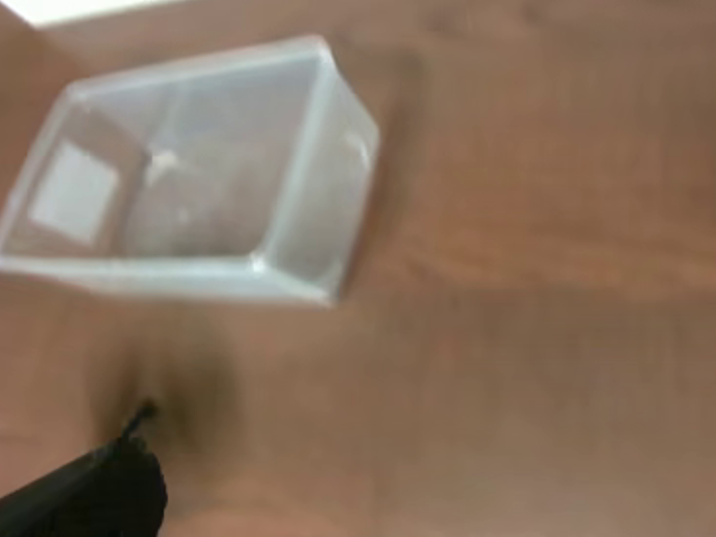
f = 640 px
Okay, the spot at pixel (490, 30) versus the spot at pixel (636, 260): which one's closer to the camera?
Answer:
The nearer one is the spot at pixel (636, 260).
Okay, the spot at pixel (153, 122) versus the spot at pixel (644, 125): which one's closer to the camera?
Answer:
The nearer one is the spot at pixel (644, 125).
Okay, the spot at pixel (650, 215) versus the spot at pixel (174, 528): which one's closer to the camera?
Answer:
The nearer one is the spot at pixel (650, 215).
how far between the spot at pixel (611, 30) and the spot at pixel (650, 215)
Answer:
It comes to 167 millimetres.
